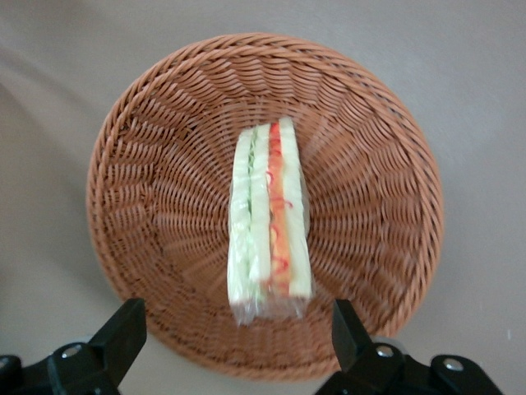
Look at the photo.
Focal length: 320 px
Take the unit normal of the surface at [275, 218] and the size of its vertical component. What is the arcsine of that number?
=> Approx. 41 deg.
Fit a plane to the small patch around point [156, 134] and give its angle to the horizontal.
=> Approx. 58 deg.
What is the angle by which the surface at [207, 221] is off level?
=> Approx. 8 deg.
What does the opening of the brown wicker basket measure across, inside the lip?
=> Approx. 272 millimeters.
